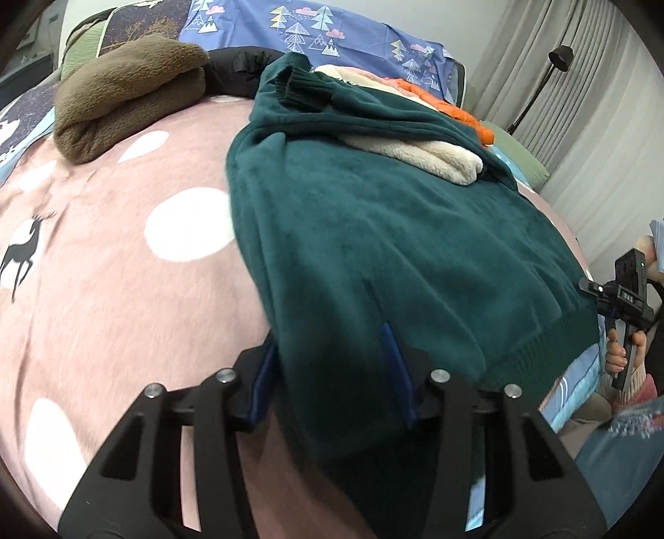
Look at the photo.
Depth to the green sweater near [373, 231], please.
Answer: around 15.8 cm
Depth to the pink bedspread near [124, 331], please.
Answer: around 9.4 cm
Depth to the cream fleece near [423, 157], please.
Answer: around 26.7 cm
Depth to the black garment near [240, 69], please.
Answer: around 27.6 cm
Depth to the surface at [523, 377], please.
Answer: around 11.8 cm
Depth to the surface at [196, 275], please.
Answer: around 12.8 cm
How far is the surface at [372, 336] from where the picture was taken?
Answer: around 11.7 cm
